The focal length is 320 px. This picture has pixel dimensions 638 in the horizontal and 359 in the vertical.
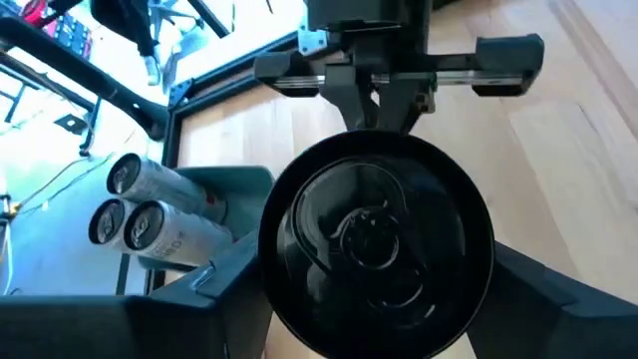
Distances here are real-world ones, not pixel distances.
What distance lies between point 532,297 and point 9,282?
309.3 centimetres

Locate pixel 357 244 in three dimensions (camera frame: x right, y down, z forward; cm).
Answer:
(0.9, 1.5, 8.0)

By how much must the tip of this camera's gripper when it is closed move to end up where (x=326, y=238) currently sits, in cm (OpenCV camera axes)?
(-0.9, -0.5, -2.7)

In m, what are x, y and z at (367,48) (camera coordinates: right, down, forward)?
(0.029, -0.085, 0.204)

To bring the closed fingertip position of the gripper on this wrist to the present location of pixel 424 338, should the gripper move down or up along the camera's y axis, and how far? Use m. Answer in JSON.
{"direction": "down", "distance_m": 0.019}

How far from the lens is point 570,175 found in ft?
1.074

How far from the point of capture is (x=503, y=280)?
0.071 metres

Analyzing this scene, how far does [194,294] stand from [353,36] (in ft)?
0.621

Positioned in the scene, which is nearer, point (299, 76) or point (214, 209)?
point (299, 76)

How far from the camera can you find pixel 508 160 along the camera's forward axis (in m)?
0.358

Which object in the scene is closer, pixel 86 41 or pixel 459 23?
pixel 459 23

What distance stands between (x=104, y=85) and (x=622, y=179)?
2157mm

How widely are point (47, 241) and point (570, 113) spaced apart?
285.3cm

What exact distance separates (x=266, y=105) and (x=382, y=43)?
0.380 meters

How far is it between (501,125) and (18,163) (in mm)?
3744

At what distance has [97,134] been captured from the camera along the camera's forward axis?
2.429m

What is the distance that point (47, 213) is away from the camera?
2299 millimetres

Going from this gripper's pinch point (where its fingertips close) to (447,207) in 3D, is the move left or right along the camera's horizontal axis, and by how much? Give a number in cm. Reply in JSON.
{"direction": "right", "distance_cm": 2.2}

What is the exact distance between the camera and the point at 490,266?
76 mm

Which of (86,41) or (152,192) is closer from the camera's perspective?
(152,192)

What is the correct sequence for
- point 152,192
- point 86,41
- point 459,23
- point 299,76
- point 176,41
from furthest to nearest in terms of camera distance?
point 86,41
point 176,41
point 459,23
point 152,192
point 299,76

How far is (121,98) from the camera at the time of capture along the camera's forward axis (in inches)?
73.28

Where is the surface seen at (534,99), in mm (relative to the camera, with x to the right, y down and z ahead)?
(248, -97, 372)

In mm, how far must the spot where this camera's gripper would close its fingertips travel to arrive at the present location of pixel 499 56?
138

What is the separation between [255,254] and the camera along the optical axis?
8.3 cm

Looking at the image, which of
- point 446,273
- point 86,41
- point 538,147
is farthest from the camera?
point 86,41

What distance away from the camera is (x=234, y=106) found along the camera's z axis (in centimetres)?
59.0
